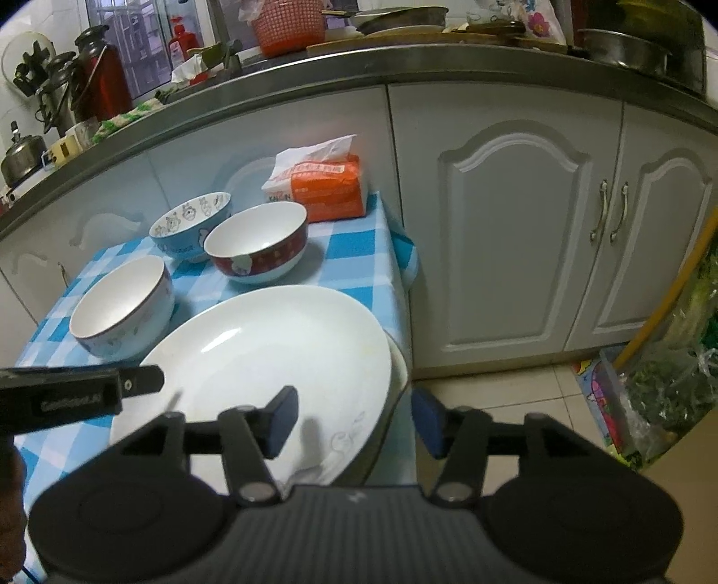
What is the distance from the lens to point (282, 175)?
0.37 m

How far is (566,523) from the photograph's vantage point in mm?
40

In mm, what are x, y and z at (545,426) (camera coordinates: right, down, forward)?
(51, 31, 76)

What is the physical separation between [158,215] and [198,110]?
21.0cm

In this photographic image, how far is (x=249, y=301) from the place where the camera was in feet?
0.78

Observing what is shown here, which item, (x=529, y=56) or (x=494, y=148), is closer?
(x=529, y=56)

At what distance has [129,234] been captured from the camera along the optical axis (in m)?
0.50

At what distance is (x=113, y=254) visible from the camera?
1.558 feet

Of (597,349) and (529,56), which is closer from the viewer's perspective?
(529,56)

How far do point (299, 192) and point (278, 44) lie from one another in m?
0.60

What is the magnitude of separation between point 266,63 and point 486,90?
633 millimetres

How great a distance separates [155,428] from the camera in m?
0.07

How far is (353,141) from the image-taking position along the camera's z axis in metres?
0.41

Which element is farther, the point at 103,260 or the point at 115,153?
the point at 103,260

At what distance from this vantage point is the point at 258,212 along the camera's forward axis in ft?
1.12

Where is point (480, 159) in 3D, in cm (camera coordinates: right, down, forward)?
(17.2, -21.6, 41.0)

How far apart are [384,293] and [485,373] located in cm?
62.4

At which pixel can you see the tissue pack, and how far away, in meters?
[322, 189], 0.363 meters
